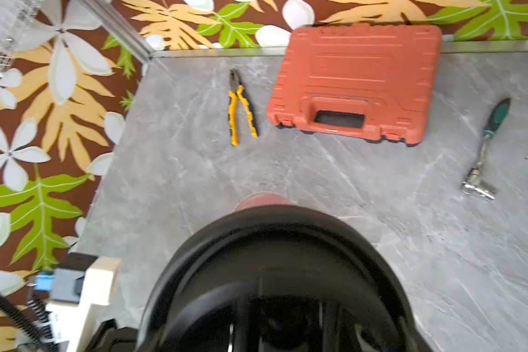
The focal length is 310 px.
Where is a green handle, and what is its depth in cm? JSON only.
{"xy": [500, 109], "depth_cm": 45.9}
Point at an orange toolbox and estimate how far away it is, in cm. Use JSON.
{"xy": [356, 77], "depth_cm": 52.5}
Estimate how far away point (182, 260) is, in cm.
9.3
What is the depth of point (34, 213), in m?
0.68
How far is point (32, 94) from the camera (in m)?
0.65
